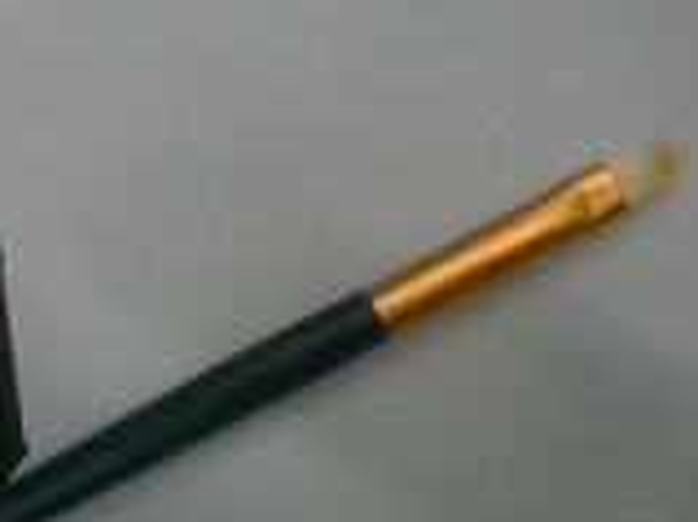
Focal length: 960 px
- Along the viewing direction, how far away is the point at (528,379) in cm?
- 12.7cm
- Work out how far the point at (463,41) is from the camera's viewpoint. Answer in cm.
- 13.5cm
- Camera-to-point at (173,489) range in cm?
- 12.7cm
- How far into the scene is the point at (234,506), counting from the camera in cm?
- 12.6cm
